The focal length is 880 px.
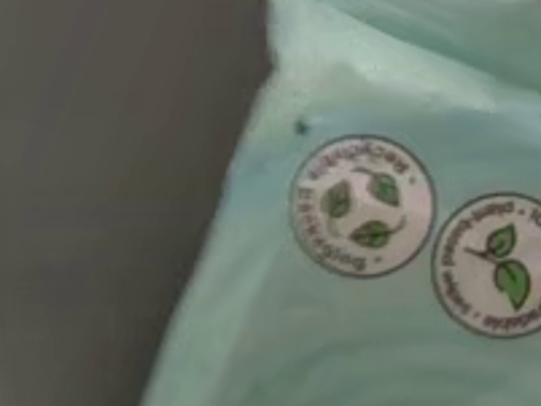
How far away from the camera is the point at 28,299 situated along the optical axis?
0.396ft

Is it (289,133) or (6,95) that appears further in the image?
(6,95)

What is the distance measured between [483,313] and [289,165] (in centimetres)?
2.5

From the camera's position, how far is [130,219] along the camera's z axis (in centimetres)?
11.8

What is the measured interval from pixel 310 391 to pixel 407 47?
0.037 metres

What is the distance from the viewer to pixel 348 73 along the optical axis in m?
0.094

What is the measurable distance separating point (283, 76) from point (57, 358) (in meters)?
0.051

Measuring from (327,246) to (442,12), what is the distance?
2.7 centimetres

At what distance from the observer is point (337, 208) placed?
0.090 m

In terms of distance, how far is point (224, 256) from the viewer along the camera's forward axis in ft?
0.313

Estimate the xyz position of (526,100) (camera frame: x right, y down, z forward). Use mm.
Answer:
(26, -10, 89)

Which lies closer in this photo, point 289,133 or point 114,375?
point 289,133

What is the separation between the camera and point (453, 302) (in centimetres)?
8.7

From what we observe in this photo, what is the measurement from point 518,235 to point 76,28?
0.217 ft

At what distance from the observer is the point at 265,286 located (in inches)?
3.63

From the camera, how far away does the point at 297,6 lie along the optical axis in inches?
3.76

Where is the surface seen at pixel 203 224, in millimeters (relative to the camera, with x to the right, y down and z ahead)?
(-8, 3, 115)

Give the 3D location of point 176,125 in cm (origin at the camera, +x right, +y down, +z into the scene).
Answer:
(-1.2, -1.0, 11.7)

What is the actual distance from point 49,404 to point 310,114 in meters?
0.056

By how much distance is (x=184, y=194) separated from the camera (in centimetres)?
11.6
